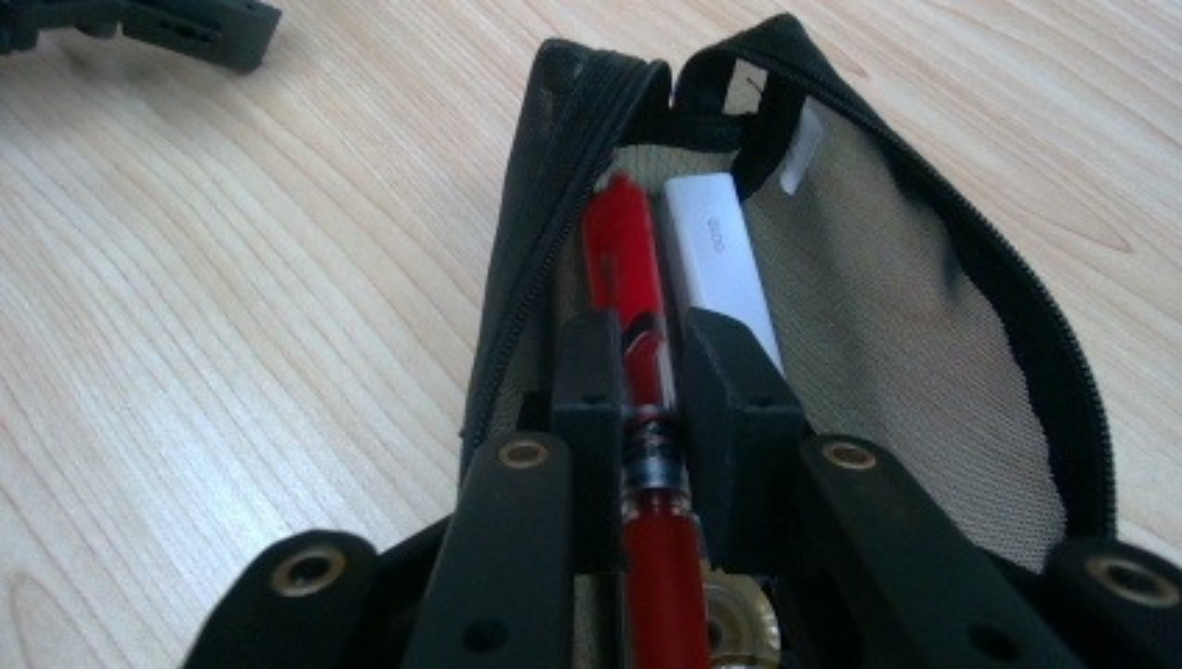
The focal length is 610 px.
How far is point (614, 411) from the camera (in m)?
0.08
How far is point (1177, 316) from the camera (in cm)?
17.7
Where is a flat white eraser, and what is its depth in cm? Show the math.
Position in the image: (717, 263)
Edge pixels: (672, 289), (756, 267)
Apparent span = √((756 − 672)² + (289 − 267)²) = 87 px
True span ≈ 2.2 cm
Depth = focal length × true span / apparent span = 610 × 2.2 / 87 = 15.4 cm
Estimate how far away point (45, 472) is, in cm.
15.5
